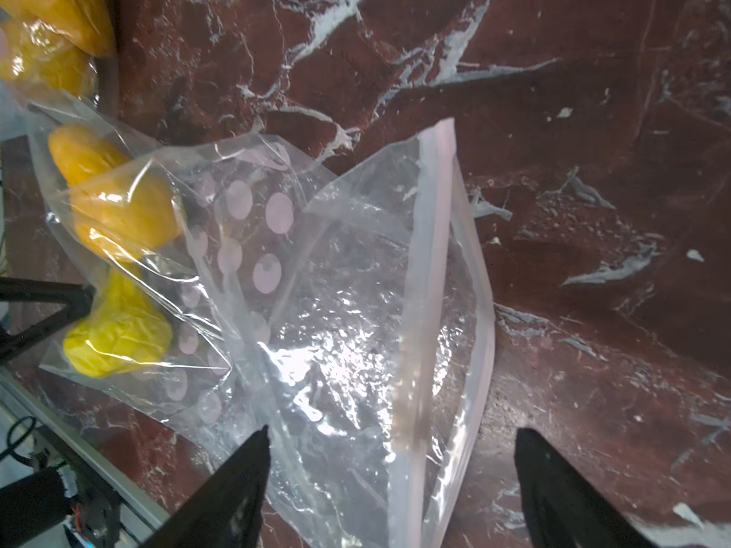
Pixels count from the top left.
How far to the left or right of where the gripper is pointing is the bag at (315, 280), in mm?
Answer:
Roughly 51 millimeters left for the bag at (315, 280).
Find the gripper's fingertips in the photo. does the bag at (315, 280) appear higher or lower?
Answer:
The bag at (315, 280) is higher in the photo.
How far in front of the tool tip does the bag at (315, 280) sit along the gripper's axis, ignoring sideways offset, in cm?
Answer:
About 11.4 centimeters, forward only.
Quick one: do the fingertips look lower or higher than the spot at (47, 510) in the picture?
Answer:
The fingertips are higher in the picture.
